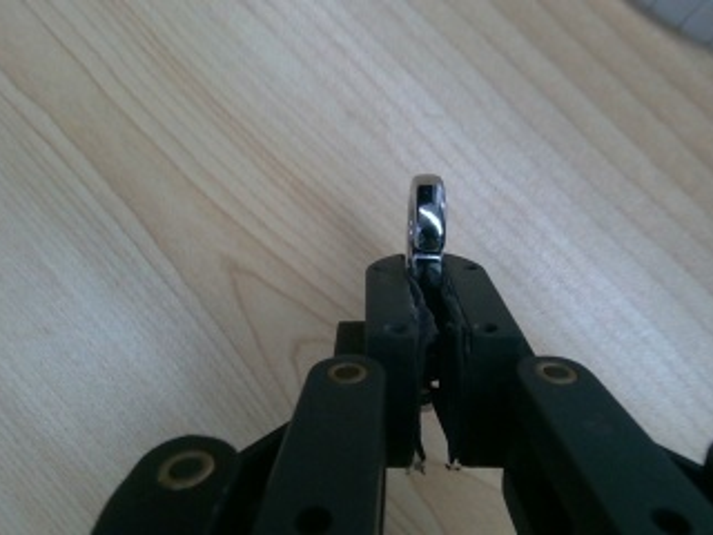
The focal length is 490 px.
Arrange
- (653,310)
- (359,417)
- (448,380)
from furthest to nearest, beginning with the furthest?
(653,310) > (448,380) > (359,417)

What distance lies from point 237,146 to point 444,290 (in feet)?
0.27

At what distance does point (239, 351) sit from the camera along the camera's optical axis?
0.14 m

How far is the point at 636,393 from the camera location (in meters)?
0.13

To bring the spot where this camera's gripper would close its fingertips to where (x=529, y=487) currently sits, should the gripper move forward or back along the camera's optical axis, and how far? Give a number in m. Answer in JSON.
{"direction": "back", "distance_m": 0.043}

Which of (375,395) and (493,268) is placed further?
(493,268)

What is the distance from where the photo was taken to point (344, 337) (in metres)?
0.09

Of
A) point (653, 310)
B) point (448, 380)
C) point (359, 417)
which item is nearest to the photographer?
point (359, 417)

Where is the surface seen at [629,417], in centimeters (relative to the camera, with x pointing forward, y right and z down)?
(6.1, 3.6, 2.0)

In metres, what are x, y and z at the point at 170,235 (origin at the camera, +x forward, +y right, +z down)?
(0.144, -0.054, -0.009)

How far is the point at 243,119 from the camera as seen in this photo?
14.6 centimetres

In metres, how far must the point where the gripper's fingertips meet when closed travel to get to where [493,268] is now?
0.04

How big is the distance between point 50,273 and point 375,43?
0.12m

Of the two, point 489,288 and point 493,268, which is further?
point 493,268

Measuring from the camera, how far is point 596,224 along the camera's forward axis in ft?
0.45

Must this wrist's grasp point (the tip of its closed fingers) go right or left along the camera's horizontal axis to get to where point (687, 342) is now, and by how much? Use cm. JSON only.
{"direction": "right", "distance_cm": 7.9}

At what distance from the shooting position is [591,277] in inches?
5.32

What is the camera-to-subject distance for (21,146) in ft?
0.49

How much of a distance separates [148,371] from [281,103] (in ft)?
0.28

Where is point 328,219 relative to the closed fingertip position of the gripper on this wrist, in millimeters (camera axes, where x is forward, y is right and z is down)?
(30, -22, -20)

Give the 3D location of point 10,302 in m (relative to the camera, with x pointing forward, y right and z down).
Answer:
(0.145, -0.101, 0.010)

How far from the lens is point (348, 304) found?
0.14 meters

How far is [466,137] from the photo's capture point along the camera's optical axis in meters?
0.14

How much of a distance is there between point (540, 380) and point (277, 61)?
12.1 cm

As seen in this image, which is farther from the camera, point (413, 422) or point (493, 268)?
point (493, 268)

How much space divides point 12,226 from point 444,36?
0.14m

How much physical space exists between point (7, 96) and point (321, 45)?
0.317 ft
